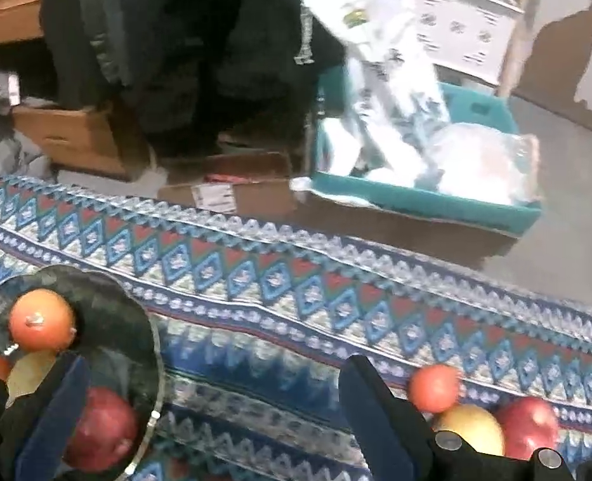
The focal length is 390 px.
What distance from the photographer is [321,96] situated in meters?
0.585

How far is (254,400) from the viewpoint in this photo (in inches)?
11.83

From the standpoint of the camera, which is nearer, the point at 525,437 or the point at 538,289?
the point at 525,437

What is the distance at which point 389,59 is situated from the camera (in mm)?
525

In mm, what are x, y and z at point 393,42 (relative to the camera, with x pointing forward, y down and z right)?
(542, -302, 164)

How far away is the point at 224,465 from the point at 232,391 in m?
0.062

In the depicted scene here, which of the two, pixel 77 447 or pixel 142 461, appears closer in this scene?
pixel 77 447

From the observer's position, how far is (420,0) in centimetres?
56.7

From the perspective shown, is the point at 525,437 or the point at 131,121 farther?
the point at 131,121

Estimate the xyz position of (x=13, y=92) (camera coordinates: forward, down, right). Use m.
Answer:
(0.775, -0.407, -0.711)

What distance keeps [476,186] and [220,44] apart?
0.445 meters

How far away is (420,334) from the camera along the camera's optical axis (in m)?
0.365

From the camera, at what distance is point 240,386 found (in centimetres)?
30.4

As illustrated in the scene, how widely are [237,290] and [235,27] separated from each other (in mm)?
431

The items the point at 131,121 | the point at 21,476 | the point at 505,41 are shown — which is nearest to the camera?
the point at 21,476

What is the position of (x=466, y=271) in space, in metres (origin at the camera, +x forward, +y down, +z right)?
(0.390, 0.031, 0.184)

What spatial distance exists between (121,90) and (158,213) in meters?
0.347

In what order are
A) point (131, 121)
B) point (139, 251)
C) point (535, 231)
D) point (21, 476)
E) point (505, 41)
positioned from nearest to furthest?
point (21, 476) → point (139, 251) → point (505, 41) → point (131, 121) → point (535, 231)

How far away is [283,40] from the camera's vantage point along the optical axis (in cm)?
53.2

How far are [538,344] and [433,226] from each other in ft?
0.780

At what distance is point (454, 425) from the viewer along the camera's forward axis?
27.2 centimetres

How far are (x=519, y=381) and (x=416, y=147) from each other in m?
0.352

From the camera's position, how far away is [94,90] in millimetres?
587
